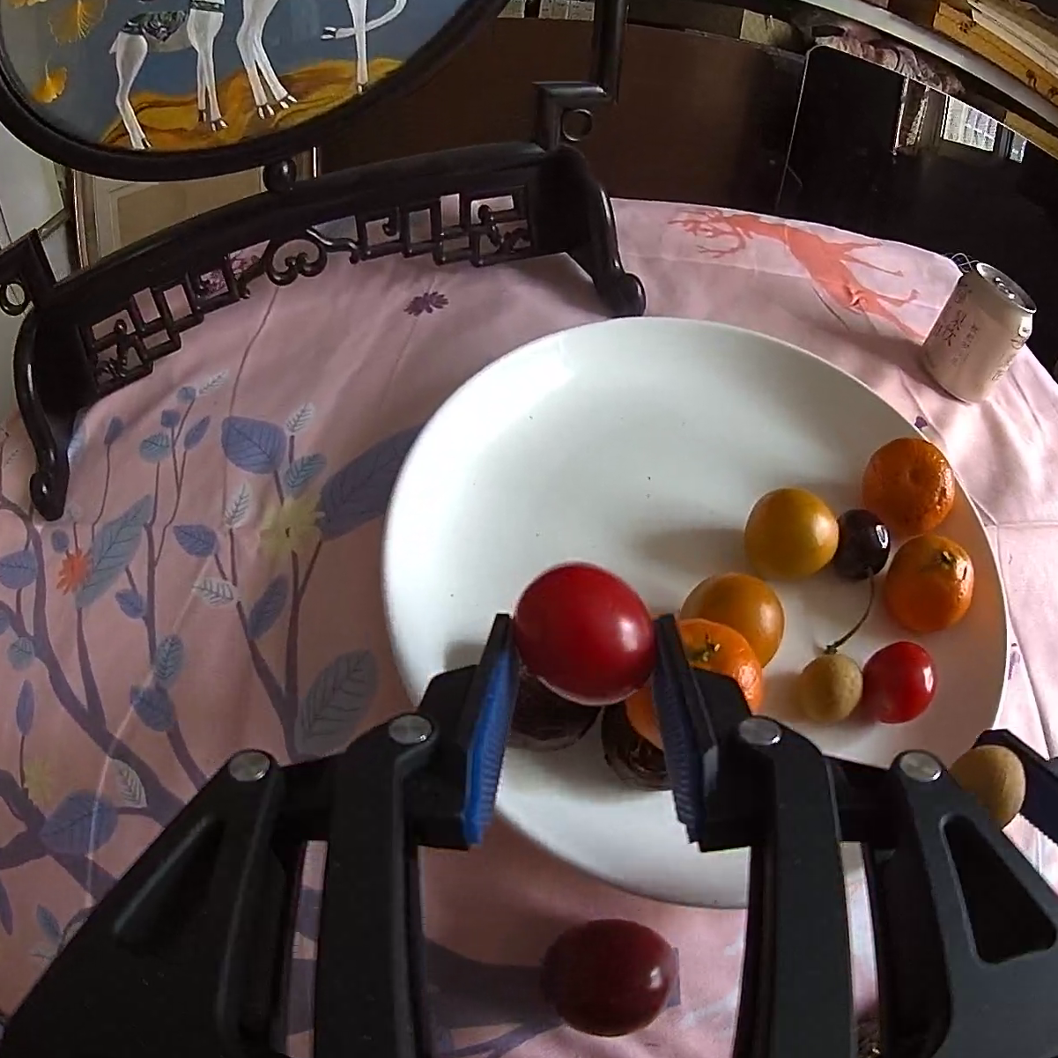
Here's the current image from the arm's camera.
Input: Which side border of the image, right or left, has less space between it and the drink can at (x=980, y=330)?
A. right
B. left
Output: A.
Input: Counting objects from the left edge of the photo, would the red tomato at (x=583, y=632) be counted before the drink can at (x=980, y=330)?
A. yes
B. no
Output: A.
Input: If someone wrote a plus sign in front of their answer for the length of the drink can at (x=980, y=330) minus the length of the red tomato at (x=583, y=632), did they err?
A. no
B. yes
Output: A.
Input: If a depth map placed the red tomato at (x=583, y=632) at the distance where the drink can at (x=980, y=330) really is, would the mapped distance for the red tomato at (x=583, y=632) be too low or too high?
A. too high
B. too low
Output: A.
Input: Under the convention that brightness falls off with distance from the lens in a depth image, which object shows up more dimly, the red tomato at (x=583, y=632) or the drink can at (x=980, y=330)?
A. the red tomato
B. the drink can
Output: B.
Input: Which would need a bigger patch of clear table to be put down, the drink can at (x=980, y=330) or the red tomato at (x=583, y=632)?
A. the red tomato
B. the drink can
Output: B.
